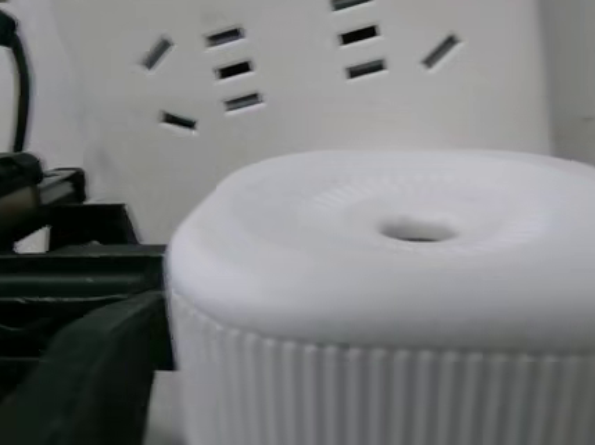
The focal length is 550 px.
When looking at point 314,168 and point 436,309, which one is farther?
point 314,168

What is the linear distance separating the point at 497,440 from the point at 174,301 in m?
0.04

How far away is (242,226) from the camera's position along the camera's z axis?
68 millimetres

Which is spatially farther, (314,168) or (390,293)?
(314,168)

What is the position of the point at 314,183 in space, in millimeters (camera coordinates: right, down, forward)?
(2, -6, 82)

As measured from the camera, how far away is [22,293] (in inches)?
4.36

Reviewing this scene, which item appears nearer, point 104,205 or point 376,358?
point 376,358

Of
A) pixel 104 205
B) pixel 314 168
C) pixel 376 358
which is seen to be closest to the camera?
pixel 376 358

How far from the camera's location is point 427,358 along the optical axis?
0.06 m

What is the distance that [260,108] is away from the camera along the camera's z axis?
123 millimetres

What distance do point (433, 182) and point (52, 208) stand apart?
0.352 ft

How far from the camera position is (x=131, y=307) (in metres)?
0.08

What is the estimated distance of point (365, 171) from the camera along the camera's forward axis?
0.09 meters

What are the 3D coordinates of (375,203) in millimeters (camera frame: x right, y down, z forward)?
(11, -3, 76)

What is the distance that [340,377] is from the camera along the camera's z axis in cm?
5.8

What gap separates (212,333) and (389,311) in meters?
0.02

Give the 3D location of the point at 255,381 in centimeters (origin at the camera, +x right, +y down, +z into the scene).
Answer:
(-0.5, 1.8, 6.0)

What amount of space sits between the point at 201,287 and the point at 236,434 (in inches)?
0.71

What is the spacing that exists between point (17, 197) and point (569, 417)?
127mm

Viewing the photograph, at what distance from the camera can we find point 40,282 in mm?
112

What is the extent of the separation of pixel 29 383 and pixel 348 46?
84 mm

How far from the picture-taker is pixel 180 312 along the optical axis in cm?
6.4

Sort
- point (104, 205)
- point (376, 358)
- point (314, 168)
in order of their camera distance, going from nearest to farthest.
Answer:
1. point (376, 358)
2. point (314, 168)
3. point (104, 205)
